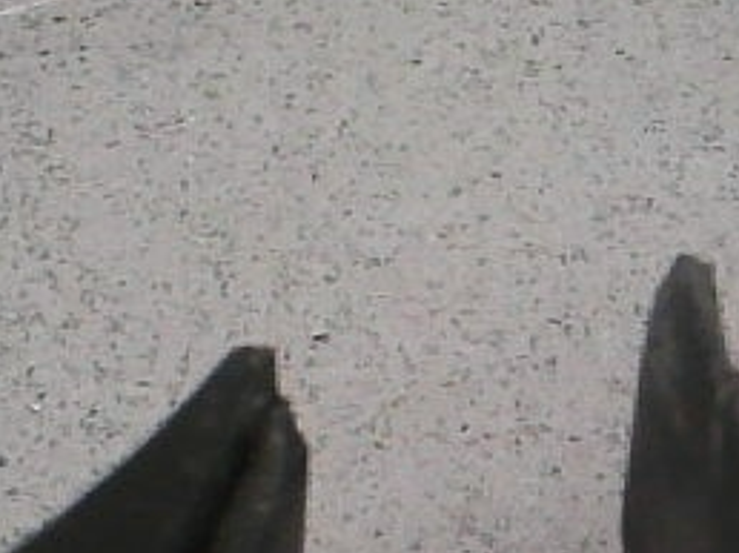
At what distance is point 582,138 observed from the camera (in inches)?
14.04

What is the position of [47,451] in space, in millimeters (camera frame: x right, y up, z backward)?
(-69, -37, -319)

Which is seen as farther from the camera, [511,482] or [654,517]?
[511,482]

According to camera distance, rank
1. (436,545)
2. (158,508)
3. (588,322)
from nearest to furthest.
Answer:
(158,508) < (436,545) < (588,322)

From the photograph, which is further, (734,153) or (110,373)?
(734,153)

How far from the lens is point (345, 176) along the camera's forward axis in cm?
35.1

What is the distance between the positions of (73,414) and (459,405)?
0.085m

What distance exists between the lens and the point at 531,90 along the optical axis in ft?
1.192

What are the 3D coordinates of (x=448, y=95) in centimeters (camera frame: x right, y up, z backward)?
(2.0, 4.7, -36.2)

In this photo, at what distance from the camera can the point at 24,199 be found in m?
0.348

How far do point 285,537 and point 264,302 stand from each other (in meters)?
0.218

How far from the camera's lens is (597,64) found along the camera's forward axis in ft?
1.205

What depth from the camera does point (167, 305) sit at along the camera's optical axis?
0.335 meters

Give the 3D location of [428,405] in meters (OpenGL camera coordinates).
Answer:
(0.013, -0.029, -0.324)

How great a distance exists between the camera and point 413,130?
1.172 feet

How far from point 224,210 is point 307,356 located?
0.144 feet

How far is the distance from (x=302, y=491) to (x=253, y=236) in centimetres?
21.9

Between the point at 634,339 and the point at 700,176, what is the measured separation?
0.162 ft

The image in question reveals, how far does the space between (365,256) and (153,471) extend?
0.820 feet

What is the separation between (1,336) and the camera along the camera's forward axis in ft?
1.087

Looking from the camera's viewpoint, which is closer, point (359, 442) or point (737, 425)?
point (737, 425)

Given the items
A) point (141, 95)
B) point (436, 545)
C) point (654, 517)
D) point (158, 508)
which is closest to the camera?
point (158, 508)

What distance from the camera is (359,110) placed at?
1.182 feet
